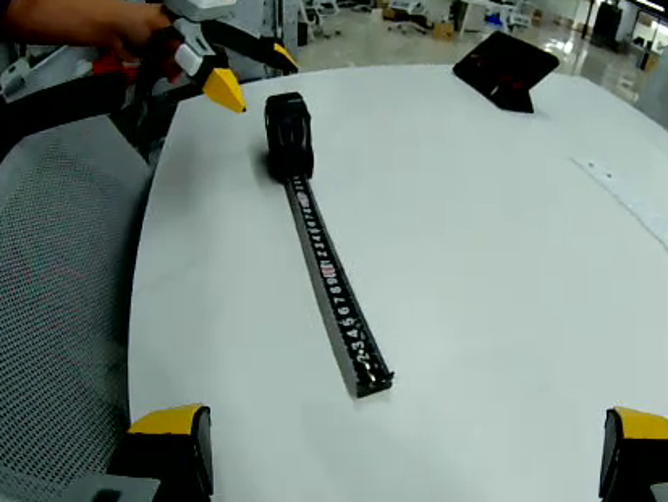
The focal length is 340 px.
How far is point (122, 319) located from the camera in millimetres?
286

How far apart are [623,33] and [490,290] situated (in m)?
6.571

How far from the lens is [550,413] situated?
184 millimetres

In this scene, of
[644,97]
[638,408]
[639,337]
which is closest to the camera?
[638,408]

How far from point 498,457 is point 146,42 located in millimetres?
463

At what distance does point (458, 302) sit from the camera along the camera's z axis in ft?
0.838

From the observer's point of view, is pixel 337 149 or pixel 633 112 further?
pixel 633 112

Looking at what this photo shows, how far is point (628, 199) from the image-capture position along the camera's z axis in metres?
0.332

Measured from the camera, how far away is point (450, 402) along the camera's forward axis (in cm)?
20.2

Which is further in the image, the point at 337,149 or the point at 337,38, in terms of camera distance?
the point at 337,38

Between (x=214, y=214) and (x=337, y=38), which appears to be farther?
(x=337, y=38)

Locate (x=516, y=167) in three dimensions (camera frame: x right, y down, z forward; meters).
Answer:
(0.228, -0.107, 0.380)

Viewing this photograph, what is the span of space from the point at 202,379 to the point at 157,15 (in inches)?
13.01

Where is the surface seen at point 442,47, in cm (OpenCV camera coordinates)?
(108.6, -224.5, 314.9)

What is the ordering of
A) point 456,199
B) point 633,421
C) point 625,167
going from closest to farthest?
point 633,421 < point 456,199 < point 625,167

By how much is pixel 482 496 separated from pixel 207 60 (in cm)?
39.1

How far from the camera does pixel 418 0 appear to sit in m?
3.675

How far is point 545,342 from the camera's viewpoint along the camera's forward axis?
0.728 ft

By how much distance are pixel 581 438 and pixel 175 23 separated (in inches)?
19.20

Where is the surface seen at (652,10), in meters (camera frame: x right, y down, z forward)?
(4.846, -4.031, 2.610)

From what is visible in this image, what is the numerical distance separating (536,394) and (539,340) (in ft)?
0.153

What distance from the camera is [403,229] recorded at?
314mm

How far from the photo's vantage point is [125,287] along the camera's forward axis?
0.313m
